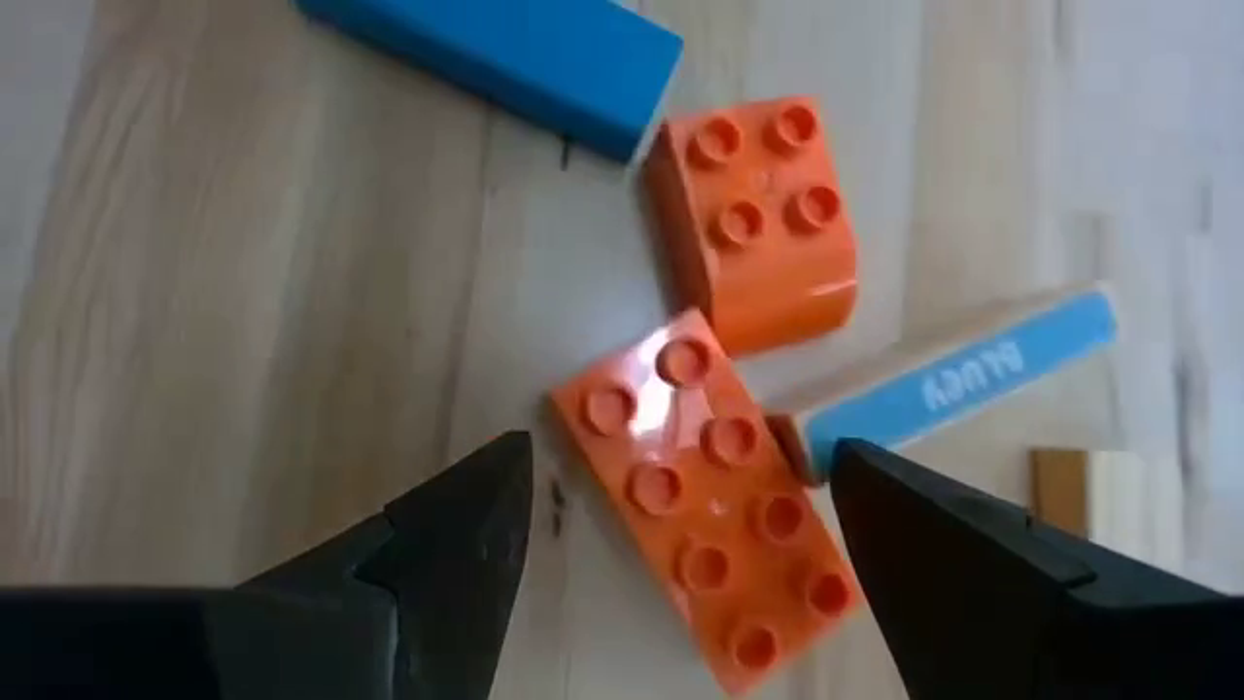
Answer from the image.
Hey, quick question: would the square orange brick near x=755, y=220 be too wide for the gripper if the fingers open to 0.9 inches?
yes

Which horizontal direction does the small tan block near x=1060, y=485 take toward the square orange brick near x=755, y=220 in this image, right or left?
left

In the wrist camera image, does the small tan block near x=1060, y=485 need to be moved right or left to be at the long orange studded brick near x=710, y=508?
left

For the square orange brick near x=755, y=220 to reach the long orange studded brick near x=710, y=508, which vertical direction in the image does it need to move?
down

